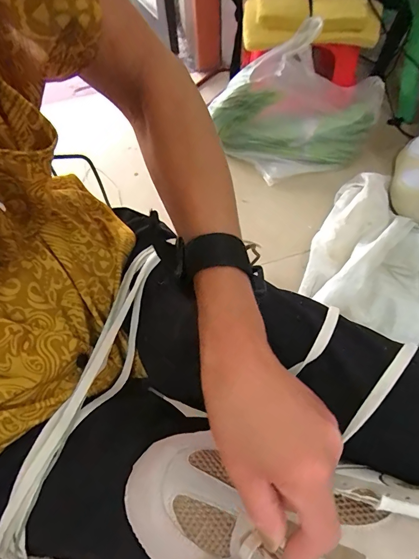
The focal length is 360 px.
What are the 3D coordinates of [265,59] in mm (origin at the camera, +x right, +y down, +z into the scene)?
(124, -484, 786)

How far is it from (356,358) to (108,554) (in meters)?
0.233

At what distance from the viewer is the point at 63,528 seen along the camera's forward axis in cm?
27.1

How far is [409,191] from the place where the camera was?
2.720ft

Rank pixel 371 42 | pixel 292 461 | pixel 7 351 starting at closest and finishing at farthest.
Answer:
pixel 292 461, pixel 7 351, pixel 371 42

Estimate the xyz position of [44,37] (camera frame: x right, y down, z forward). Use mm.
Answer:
(-89, -130, 192)

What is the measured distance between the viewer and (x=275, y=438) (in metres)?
0.176

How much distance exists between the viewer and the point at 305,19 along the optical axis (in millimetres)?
777

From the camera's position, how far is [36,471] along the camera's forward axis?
0.263 metres

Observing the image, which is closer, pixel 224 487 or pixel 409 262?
pixel 224 487

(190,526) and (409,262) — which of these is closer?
(190,526)

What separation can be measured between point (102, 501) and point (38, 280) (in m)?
0.180

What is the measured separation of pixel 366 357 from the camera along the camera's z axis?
254 mm

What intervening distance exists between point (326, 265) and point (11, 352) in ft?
1.693

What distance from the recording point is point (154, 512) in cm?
23.2

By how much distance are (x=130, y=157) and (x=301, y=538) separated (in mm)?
981

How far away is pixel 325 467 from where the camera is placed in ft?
0.566

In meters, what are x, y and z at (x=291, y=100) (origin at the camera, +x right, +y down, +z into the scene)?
(0.194, -0.425, 0.847)

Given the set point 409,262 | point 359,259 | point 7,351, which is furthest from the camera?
point 409,262

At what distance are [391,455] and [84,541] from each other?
0.819ft

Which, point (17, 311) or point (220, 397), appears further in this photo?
point (17, 311)

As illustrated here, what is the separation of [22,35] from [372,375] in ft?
0.965

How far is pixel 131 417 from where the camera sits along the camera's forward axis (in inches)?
12.35
